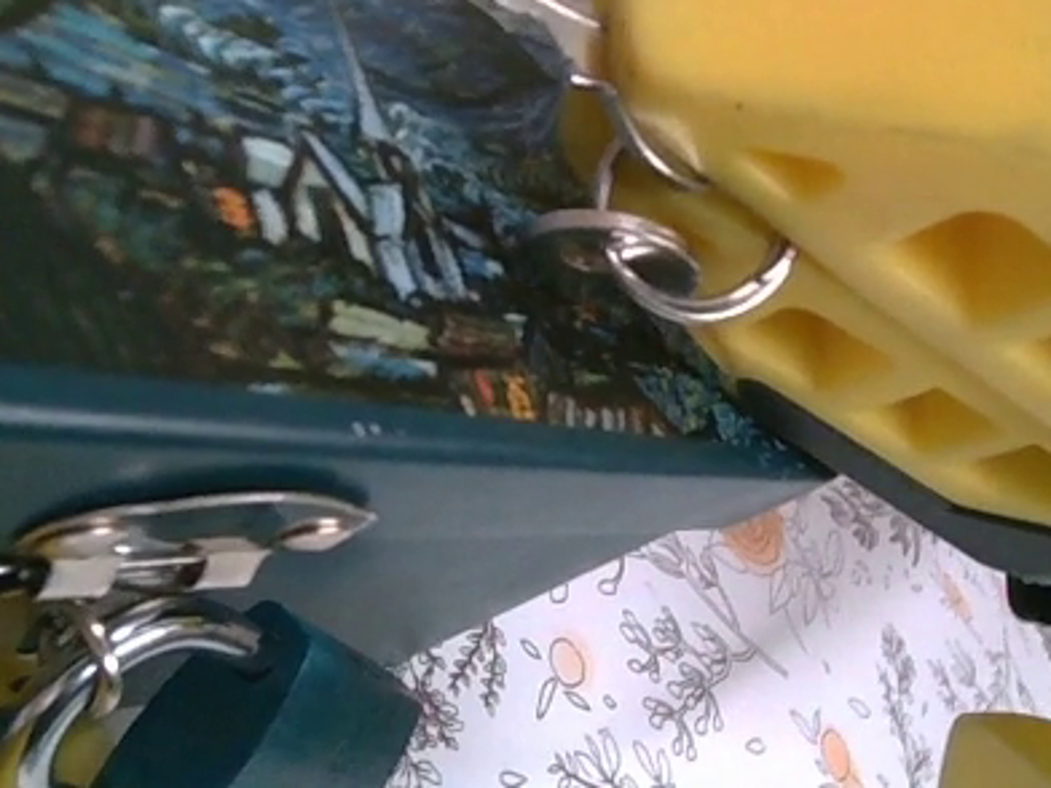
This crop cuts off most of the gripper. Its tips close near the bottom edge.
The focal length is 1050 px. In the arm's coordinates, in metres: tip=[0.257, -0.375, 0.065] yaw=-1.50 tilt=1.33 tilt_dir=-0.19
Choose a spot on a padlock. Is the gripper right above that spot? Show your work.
Padlock: pixel (237, 743)
Where the gripper would land: (533, 764)
Error right in the image ≈ -0.025 m
Error up in the image ≈ -0.004 m
Image right, in the arm's axes = (cos(yaw), sin(yaw)) = (cos(-1.50), sin(-1.50)) = (0.071, -0.997)
Image up, in the arm's axes = (-sin(yaw), cos(yaw)) = (0.997, 0.071)
Move = error right · image right + error up · image up = -0.025 · (0.071, -0.997) + (-0.004) · (0.997, 0.071) = (-0.006, 0.025) m
New position = tip + move = (0.257, -0.375) + (-0.006, 0.025) = (0.251, -0.350) m
Length of the move = √((-0.006)² + 0.025²) = 0.026 m
Lined up (within 0.02 m)? 0.026 ≥ 0.02, so no
